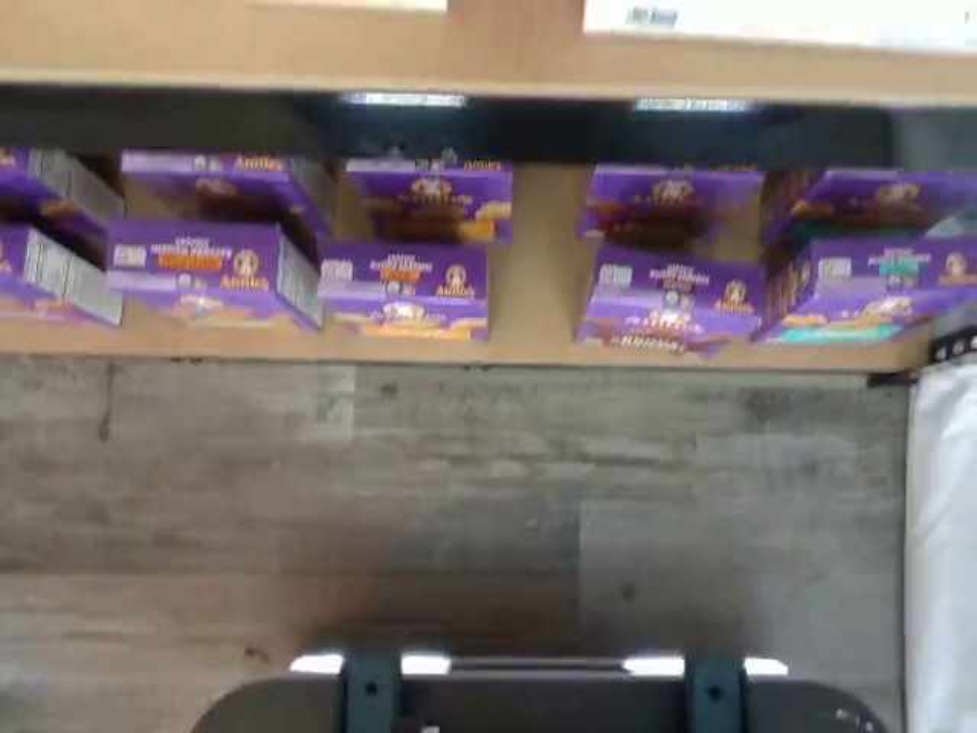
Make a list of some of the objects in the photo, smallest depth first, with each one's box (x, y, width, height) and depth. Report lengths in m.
purple snack box: [577, 244, 188, 112]; 0.742 m
purple snack box: [319, 243, 169, 98]; 0.744 m
purple snack box: [757, 238, 220, 107]; 0.746 m
purple snack box: [108, 220, 214, 110]; 0.746 m
purple snack box: [0, 224, 124, 103]; 0.780 m
purple snack box: [760, 170, 217, 76]; 0.815 m
purple snack box: [121, 151, 215, 112]; 0.822 m
purple snack box: [579, 165, 184, 79]; 0.830 m
purple snack box: [0, 148, 122, 113]; 0.837 m
purple snack box: [347, 159, 166, 85]; 0.839 m
white plastic sheet: [905, 362, 72, 371]; 0.930 m

